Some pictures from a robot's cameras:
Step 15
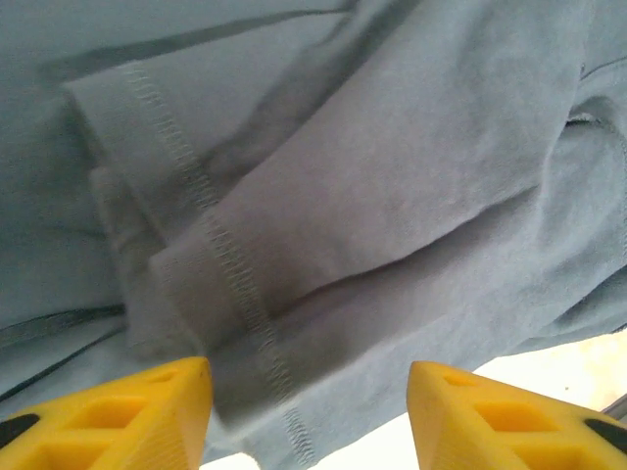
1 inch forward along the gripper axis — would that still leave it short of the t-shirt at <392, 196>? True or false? True
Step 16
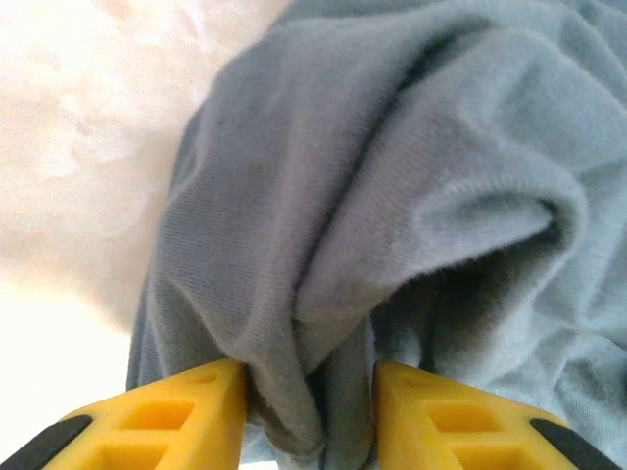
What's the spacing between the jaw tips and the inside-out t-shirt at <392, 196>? 2.1 inches
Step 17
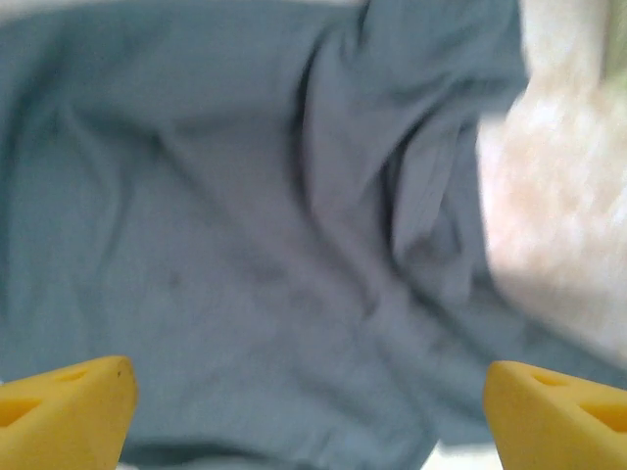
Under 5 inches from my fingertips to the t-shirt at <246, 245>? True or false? False
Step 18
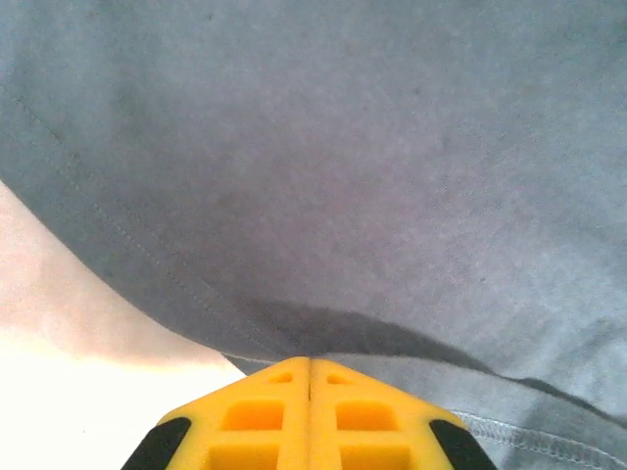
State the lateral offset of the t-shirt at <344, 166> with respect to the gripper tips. 0.4 inches to the right
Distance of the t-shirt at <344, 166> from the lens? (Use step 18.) 5.1 inches
